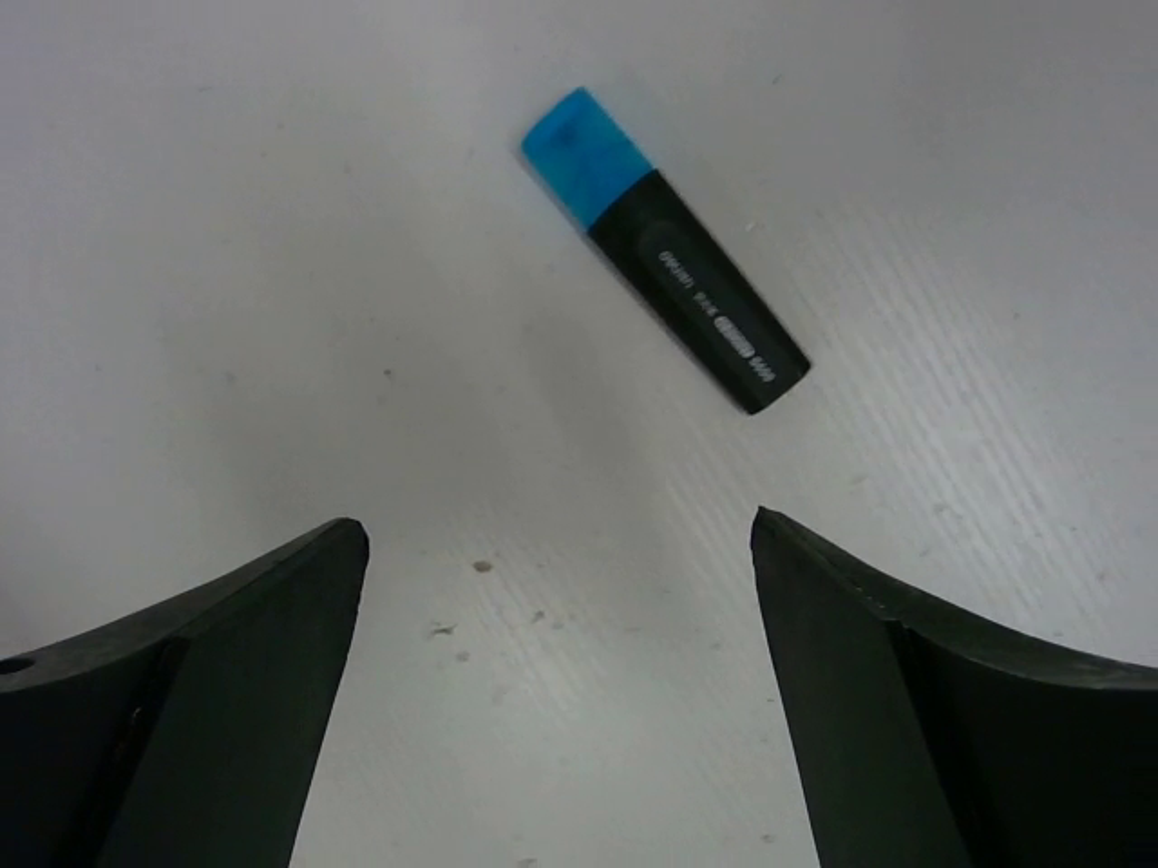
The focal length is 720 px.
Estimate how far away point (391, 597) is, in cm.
24.2
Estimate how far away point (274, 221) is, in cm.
23.3
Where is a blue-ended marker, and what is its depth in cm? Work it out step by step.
Position in the image: (605, 181)
Edge pixels: (547, 115), (785, 390)
Size in pixels = √((785 − 547)² + (390 − 115)²) = 364 px
Actual size ≈ 10.3 cm
Distance from the camera = focal length × actual size / size in pixels = 720 × 10.3 / 364 = 20.4 cm
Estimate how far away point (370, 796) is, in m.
0.253
